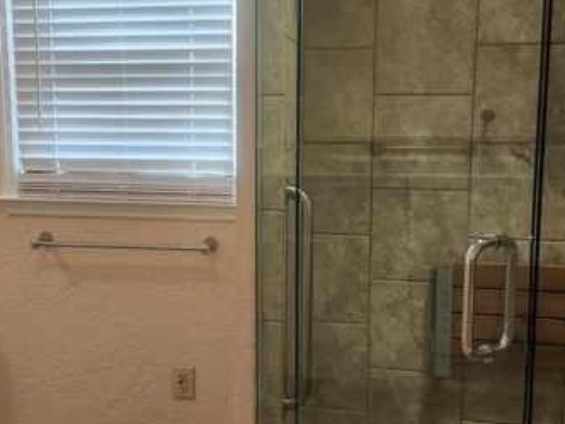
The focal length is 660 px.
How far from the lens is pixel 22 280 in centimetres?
233

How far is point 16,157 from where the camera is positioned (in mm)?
2286

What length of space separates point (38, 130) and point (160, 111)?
0.46m

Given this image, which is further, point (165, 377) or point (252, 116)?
point (165, 377)

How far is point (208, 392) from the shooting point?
7.64 ft

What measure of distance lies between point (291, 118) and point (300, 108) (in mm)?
35

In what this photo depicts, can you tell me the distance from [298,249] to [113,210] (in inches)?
30.1

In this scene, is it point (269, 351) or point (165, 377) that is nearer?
point (269, 351)

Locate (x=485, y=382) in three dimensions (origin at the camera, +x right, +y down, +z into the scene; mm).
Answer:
(585, 493, 2009)

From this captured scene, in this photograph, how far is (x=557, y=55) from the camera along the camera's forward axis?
2.01 metres

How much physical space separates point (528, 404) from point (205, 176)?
1167 mm

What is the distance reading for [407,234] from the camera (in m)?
1.98

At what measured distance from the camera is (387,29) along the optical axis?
1.90 metres

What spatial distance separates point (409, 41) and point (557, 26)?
45 centimetres

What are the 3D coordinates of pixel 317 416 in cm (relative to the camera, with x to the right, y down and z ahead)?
(10, 58, 194)

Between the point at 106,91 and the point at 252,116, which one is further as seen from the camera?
the point at 106,91

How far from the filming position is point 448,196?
6.44ft

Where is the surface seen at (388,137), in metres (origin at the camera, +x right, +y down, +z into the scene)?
(0.31, -0.22, 1.98)

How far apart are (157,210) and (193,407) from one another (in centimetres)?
71

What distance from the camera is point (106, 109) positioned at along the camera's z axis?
7.35 ft

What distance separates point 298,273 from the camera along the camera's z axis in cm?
185
